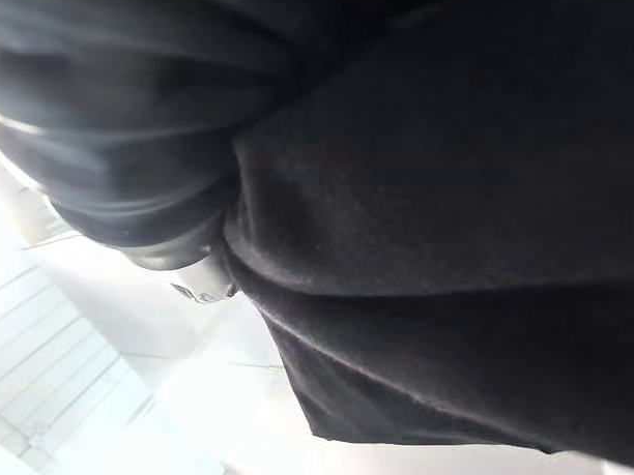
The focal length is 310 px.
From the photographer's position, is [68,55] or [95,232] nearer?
[68,55]

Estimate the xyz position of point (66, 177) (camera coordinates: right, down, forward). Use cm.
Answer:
(-5.1, -1.2, 6.3)

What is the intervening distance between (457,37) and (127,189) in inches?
2.80

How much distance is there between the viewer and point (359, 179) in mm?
56

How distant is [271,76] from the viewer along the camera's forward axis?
0.06 m

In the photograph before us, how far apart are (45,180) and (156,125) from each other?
0.03 metres

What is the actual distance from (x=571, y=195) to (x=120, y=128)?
0.247 feet

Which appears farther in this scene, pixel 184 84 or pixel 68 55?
pixel 184 84

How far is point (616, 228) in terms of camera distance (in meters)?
0.04

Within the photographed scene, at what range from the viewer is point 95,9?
0.04 metres

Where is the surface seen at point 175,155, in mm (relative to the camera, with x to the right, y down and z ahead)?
(-32, -18, 70)

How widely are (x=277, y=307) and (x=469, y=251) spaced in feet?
0.15

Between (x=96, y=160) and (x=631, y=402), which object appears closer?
(x=631, y=402)

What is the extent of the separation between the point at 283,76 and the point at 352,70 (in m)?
0.01

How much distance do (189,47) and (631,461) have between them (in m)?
0.09

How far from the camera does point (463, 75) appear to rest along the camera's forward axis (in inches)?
1.82

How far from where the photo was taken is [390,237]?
0.06m

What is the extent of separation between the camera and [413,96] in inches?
2.00

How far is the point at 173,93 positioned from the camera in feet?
0.20

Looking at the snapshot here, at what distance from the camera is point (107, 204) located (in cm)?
7.2

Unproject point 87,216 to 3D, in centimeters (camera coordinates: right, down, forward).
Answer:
(-5.3, -0.5, 7.2)
